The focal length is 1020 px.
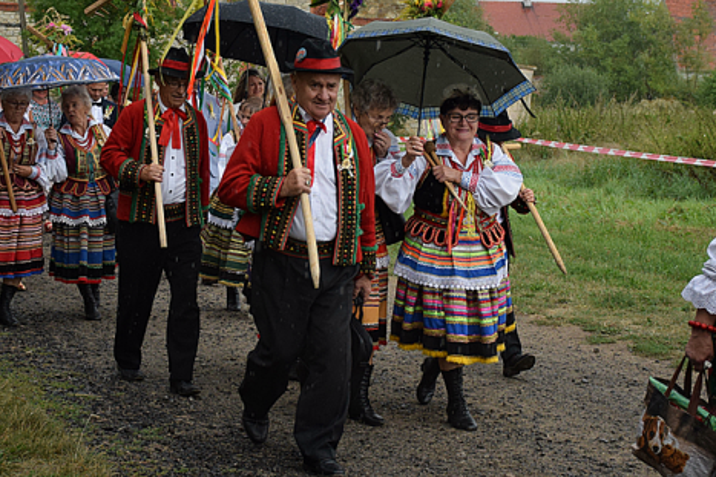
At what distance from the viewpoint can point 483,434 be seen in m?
5.68

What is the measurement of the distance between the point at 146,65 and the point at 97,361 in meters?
2.01

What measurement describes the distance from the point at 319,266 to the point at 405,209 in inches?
44.1

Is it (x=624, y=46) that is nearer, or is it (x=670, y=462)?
(x=670, y=462)

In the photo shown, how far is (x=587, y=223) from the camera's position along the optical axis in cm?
1440

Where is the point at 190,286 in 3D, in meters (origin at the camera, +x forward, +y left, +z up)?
(6.09, 1.01, -0.28)

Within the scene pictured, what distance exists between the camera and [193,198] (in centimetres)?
617

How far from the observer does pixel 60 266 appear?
26.6 ft

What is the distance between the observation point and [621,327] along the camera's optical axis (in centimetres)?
848

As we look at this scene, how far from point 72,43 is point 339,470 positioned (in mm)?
10221

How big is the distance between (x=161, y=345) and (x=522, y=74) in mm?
3237

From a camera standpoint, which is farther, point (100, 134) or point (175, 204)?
point (100, 134)

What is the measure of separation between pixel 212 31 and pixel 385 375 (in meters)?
2.78

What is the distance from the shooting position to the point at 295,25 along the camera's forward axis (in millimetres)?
7264

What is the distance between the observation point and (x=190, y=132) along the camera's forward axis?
6.20m

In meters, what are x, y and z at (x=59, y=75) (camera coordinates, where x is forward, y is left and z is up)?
(7.62, 2.28, 1.24)

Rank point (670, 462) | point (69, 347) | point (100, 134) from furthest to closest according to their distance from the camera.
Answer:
point (100, 134) → point (69, 347) → point (670, 462)

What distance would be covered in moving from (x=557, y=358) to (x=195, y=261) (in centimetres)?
290

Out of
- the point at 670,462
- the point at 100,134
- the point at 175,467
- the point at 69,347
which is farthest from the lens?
the point at 100,134

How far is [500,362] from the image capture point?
7312mm

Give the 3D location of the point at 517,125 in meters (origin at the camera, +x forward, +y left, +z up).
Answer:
(25.17, -3.93, 2.81)

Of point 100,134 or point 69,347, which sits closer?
point 69,347

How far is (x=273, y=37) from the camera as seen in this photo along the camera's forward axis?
7.60 metres
